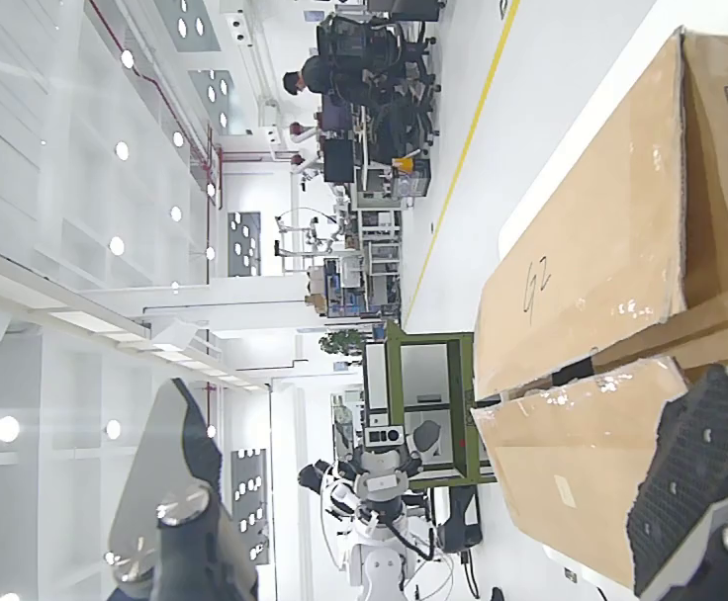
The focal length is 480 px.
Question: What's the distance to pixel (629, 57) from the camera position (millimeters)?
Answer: approx. 462 mm

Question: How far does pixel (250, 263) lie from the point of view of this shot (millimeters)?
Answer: approx. 6684 mm

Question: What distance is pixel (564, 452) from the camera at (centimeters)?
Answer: approx. 27.3 cm

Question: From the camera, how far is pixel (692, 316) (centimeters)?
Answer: approx. 17.6 cm

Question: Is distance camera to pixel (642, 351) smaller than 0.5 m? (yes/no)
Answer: yes

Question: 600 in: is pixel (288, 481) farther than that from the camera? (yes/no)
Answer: no

